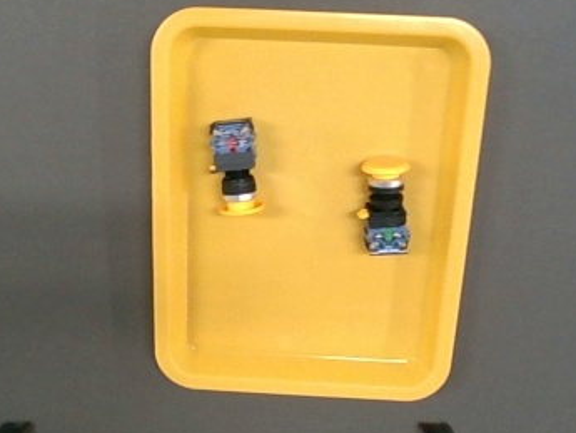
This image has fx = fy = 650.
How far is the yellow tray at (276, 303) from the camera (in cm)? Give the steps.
Actual span ~ 32.8 cm
Edge pixels: (305, 394), (322, 14)
Span in the image = sqrt((322 - 305)**2 + (394 - 14)**2) = 380 px
Distance from the camera = focal length * actual span / span in the image = 650 * 32.8 / 380 = 56.1 cm
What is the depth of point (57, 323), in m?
0.61
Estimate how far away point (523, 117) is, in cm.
53.2
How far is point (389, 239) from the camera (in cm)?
53.9
